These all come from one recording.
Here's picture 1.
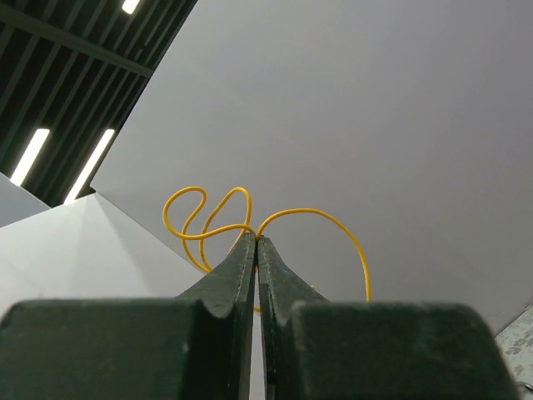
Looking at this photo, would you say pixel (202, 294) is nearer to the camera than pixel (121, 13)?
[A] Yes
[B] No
[A]
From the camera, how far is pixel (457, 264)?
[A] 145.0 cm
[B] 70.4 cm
[B]
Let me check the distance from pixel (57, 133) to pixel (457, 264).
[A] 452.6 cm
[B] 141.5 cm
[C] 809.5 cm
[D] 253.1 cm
[D]
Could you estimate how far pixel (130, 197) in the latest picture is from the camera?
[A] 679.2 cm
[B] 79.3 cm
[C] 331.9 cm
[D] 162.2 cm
[B]
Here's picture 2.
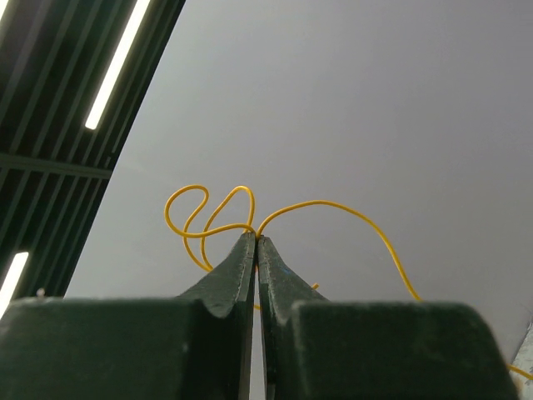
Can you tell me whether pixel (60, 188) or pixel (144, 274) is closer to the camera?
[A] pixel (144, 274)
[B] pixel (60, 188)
[A]
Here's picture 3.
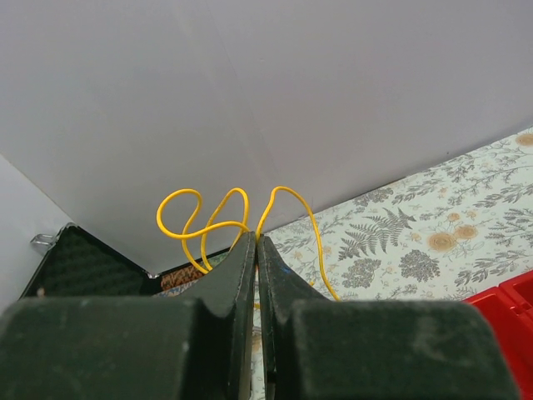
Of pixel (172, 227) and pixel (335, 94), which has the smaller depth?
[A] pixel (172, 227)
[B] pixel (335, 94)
[B]
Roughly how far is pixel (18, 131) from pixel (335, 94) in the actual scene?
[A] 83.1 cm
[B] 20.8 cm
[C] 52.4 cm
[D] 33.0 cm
[C]
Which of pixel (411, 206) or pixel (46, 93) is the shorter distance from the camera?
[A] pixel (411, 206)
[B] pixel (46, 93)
[B]
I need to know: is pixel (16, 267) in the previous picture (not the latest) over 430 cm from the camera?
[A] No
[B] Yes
[A]
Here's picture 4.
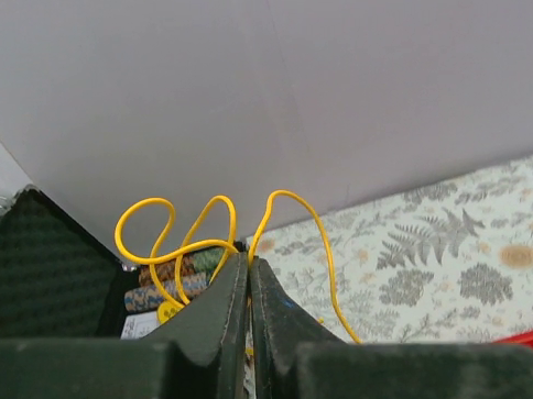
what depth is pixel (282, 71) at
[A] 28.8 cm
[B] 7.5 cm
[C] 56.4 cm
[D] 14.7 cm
[C]
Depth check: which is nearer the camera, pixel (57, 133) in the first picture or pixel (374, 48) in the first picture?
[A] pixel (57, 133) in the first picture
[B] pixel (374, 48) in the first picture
[B]
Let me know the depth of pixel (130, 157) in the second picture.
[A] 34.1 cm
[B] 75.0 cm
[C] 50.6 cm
[B]
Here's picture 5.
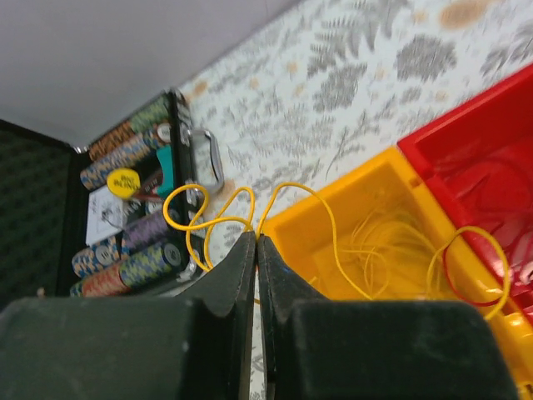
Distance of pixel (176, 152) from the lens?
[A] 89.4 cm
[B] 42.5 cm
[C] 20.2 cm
[B]
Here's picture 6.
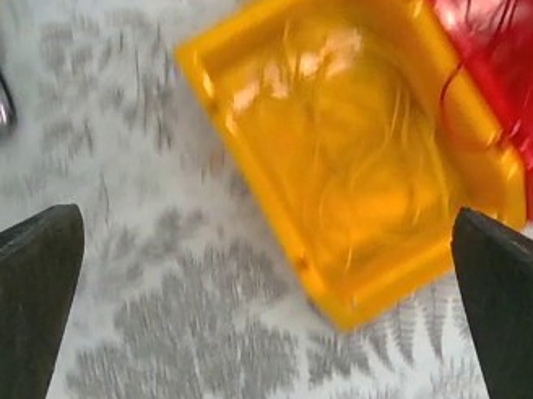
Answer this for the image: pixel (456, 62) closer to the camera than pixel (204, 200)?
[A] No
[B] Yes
[B]
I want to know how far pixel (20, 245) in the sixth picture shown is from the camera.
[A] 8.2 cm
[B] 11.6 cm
[B]
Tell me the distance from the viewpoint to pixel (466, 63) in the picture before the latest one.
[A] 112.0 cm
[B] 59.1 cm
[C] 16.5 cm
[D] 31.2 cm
[D]
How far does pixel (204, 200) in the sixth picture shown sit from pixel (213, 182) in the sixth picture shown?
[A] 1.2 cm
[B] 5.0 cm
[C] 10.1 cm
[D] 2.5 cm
[A]
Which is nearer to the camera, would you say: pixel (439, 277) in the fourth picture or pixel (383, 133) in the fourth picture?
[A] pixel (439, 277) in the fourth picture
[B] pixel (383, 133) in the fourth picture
[A]
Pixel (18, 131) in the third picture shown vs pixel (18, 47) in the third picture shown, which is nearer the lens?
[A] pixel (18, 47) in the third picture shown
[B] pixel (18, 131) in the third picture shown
[A]
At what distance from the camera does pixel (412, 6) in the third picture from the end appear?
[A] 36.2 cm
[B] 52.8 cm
[B]
